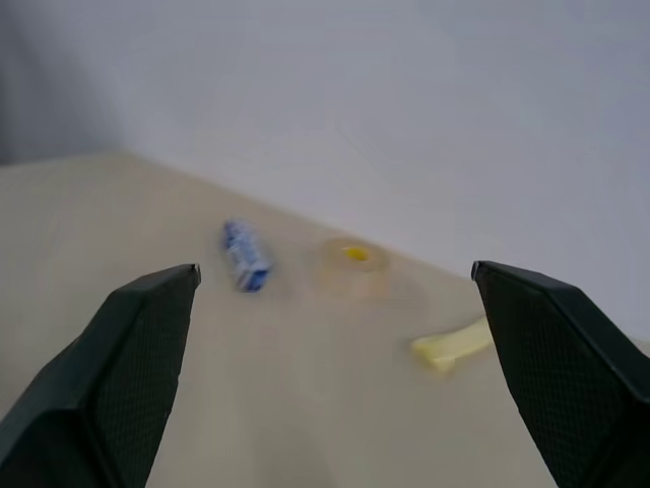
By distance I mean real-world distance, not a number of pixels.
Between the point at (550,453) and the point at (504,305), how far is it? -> It comes to 2.9 centimetres.
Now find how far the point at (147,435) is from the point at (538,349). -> Looks like 7.2 centimetres.
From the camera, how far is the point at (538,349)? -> It's about 7.3 centimetres away.
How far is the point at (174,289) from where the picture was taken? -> Depth: 8.5 centimetres.
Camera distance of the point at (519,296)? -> Roughly 8.0 centimetres.
